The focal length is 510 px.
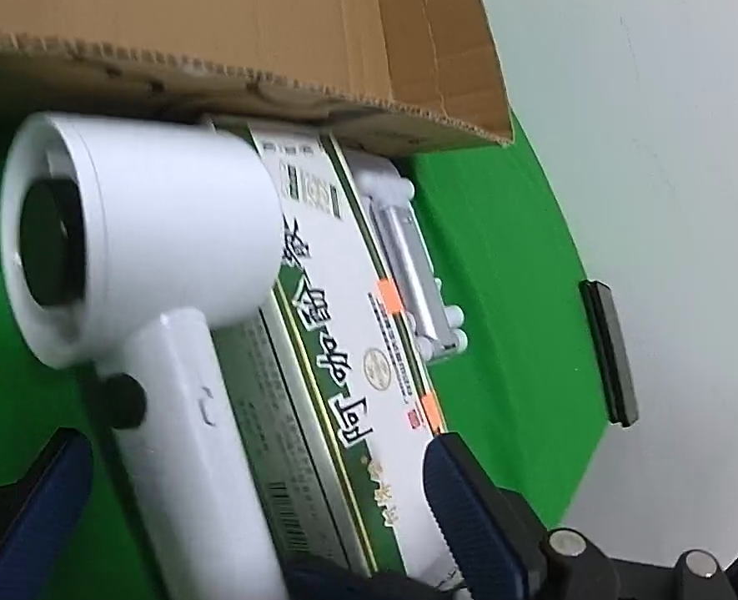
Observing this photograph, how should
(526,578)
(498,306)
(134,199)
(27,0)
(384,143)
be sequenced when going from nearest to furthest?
(526,578) → (134,199) → (27,0) → (384,143) → (498,306)

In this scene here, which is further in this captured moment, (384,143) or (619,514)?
(619,514)

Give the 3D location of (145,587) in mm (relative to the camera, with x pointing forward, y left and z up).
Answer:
(117, 58, -82)

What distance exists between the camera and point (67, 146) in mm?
84

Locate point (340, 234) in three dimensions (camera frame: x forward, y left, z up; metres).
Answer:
(0.164, 0.009, 0.021)

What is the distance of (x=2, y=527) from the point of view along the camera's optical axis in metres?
0.062

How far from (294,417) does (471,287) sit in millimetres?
197

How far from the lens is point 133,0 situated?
0.148 meters

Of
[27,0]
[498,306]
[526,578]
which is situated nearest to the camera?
[526,578]

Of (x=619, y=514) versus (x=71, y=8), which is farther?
(x=619, y=514)

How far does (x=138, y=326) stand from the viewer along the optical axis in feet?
0.326

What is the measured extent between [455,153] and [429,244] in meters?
0.110

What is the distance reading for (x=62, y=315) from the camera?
0.316ft

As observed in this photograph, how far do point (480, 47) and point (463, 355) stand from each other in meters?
0.168

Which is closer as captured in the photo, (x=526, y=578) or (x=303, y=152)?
(x=526, y=578)

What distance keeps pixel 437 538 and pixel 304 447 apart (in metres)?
0.061

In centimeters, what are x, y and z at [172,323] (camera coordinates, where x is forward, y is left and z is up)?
(10.3, 4.2, -0.5)

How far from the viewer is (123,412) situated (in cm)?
10.2

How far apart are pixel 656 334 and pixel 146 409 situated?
611 millimetres

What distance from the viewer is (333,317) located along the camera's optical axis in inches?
5.82

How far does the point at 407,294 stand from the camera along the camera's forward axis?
22.5 cm

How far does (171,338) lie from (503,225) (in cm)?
33.3

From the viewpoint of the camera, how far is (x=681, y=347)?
54.0 centimetres
